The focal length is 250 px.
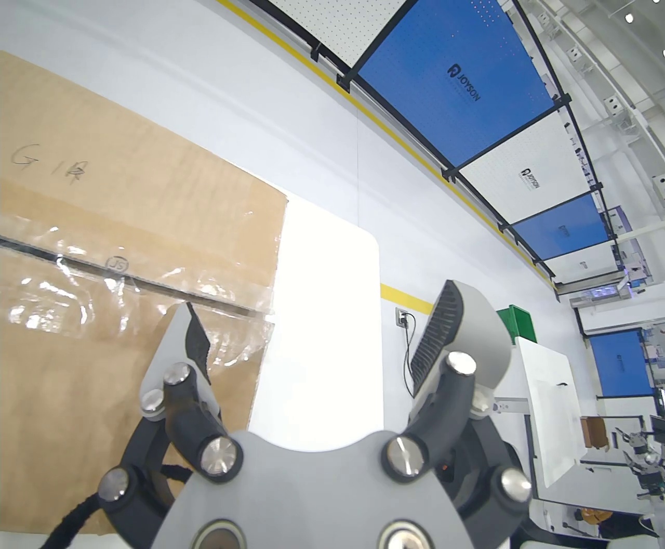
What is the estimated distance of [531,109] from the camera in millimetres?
1912

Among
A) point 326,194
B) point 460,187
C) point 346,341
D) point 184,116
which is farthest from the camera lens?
point 460,187

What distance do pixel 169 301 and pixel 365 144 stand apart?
6.784 feet

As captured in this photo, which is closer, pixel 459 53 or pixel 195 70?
pixel 195 70

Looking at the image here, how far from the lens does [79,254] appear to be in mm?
126

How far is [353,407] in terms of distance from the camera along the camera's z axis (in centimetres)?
40.0

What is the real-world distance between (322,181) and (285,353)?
4.249 ft

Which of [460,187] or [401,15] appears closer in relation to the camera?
[401,15]

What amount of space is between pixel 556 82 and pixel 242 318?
292.6cm

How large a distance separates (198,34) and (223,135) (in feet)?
2.303

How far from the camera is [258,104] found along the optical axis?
4.408 ft

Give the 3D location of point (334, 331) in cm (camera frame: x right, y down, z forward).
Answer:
(2.2, 9.3, 41.8)

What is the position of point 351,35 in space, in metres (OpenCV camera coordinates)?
(0.232, -1.722, 1.625)

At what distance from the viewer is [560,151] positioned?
2.219m

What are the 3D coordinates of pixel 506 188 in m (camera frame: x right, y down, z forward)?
(2.203, -1.048, 2.770)

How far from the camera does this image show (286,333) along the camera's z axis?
0.368m

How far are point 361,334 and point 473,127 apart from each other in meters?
2.626

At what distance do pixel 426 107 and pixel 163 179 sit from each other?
257.0 cm

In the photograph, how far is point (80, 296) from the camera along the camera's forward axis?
12.4cm

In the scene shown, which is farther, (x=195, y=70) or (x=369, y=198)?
(x=369, y=198)

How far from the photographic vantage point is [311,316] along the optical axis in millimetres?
401

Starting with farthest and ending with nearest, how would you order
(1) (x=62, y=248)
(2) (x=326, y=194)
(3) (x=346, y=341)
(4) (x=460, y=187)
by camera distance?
(4) (x=460, y=187), (2) (x=326, y=194), (3) (x=346, y=341), (1) (x=62, y=248)

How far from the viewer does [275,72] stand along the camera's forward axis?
1.515 metres
